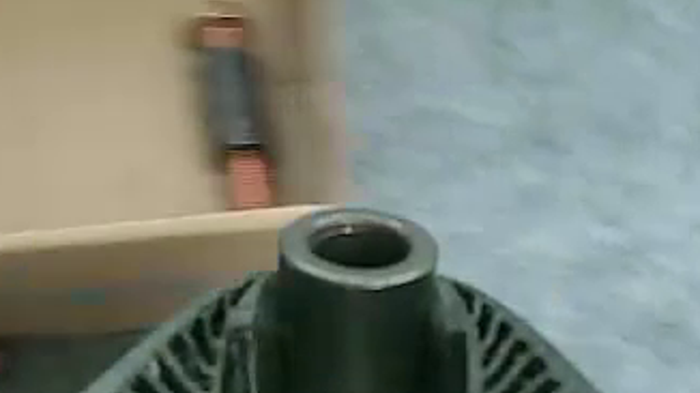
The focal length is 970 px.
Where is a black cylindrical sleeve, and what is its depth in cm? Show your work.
Position in the image: (348, 366)
Opposite edges: (280, 368), (424, 368)
Size in the image = 424 - 280 = 144 px
Physical size ≈ 1.7 cm
Distance from the camera = focal length × physical size / size in the image = 970 × 1.7 / 144 = 11.5 cm
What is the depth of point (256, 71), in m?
0.282
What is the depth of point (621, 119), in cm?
28.3
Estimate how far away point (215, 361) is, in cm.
10.5
